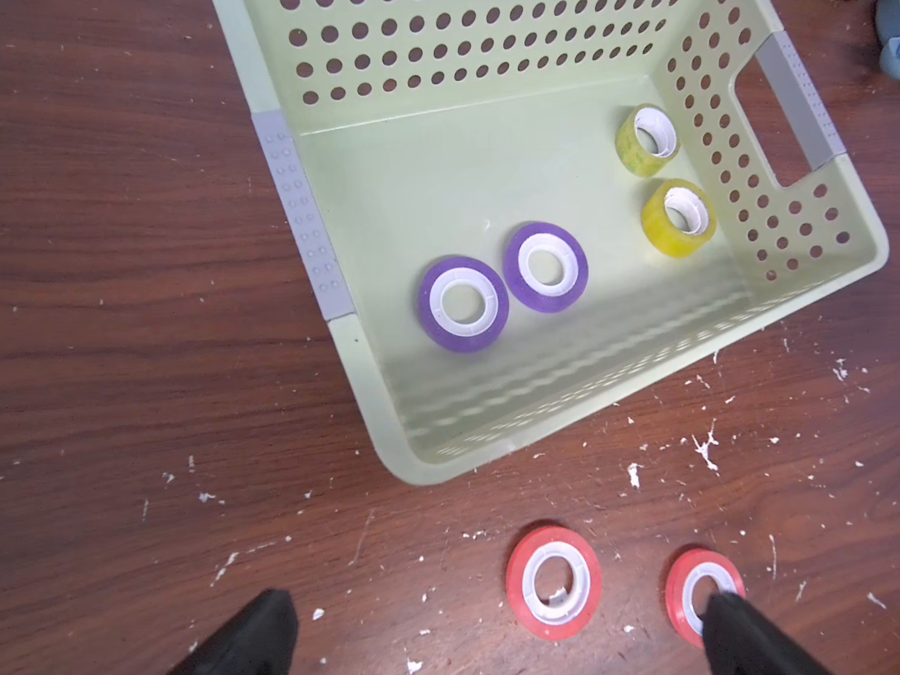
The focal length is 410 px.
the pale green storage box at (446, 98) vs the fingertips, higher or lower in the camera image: higher
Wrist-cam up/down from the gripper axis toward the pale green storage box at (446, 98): up
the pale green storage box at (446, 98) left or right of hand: left
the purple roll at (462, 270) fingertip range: 18.5cm
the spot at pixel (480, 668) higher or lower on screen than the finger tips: lower
